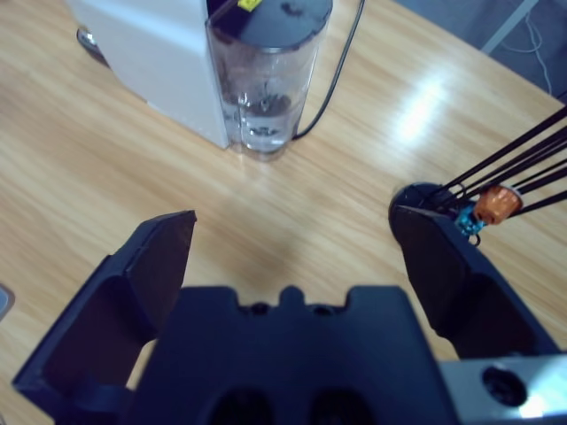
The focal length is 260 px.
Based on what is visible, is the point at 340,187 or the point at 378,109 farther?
the point at 378,109

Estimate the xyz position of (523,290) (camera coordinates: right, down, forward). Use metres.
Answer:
(0.314, 0.089, 0.350)

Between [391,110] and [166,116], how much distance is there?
32.6 cm

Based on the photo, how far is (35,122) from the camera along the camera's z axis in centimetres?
32.9

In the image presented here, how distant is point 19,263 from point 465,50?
0.73 m

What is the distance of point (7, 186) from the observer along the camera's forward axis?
0.30m

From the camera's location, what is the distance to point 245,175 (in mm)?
345

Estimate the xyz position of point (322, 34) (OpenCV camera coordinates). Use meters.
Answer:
(0.026, -0.156, 0.213)

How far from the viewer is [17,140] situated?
320 millimetres

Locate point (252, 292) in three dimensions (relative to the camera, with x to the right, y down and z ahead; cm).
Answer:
(-4.5, 7.9, 30.8)

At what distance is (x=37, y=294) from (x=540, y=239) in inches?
25.51

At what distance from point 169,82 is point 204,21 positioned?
10.4cm

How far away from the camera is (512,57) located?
63.15 inches

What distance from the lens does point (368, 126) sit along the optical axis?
1.278 feet

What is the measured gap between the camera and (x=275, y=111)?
26.3cm

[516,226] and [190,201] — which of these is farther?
[516,226]

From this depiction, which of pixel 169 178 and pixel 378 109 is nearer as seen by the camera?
pixel 169 178

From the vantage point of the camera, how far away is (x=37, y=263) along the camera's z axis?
287 mm

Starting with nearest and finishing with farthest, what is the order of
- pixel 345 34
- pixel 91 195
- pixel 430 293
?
1. pixel 430 293
2. pixel 91 195
3. pixel 345 34

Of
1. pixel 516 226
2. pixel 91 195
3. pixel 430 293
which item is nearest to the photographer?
pixel 430 293

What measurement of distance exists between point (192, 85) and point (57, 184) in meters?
0.21

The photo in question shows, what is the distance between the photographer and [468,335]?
7.8 centimetres

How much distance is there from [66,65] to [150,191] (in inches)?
9.17
